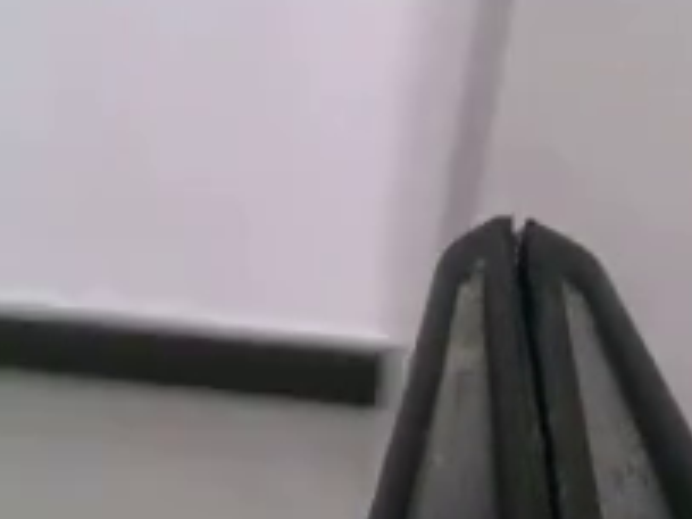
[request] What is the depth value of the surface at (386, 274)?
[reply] About 78.5 cm.
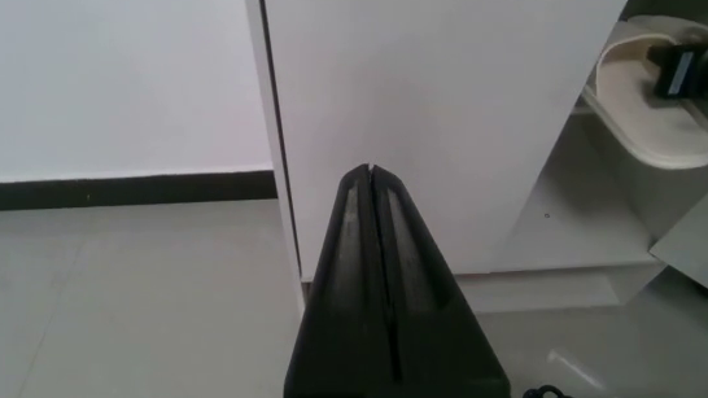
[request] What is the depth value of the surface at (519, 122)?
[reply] About 32.9 cm.
